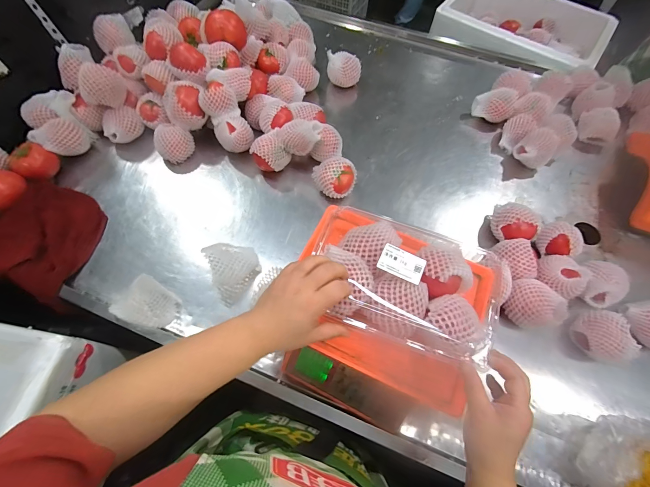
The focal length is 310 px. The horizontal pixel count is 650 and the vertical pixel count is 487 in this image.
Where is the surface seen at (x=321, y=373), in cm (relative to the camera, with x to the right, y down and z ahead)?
(-0.5, 20.8, 49.1)

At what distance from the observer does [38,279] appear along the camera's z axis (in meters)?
0.57

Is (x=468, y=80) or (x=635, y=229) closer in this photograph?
(x=635, y=229)

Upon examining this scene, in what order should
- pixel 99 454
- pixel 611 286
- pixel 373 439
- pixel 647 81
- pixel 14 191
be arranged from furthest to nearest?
pixel 647 81
pixel 14 191
pixel 611 286
pixel 373 439
pixel 99 454

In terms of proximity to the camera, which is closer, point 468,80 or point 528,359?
point 528,359

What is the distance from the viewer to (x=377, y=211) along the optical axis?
0.71 metres

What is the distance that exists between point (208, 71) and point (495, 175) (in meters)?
0.74

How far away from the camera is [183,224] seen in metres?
0.67

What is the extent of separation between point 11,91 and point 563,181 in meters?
1.30

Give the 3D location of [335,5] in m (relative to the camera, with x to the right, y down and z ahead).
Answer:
(0.075, -1.719, 2.209)

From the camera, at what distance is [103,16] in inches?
29.27

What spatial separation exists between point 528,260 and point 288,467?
54.3 centimetres

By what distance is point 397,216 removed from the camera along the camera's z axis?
27.60 inches

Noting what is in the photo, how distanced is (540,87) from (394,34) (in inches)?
19.35

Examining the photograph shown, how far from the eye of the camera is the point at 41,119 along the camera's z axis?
700 mm

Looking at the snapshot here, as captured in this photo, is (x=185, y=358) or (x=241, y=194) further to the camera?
(x=241, y=194)

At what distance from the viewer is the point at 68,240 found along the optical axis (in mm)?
625

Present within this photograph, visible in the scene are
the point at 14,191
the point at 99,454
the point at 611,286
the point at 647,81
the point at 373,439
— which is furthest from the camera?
the point at 647,81

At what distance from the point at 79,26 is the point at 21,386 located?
80.4 centimetres

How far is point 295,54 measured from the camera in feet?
2.78

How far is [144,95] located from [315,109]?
0.42 meters

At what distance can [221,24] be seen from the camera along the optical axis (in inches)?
28.85

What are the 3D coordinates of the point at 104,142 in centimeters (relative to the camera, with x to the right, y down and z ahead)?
(-56.2, -25.7, 78.1)
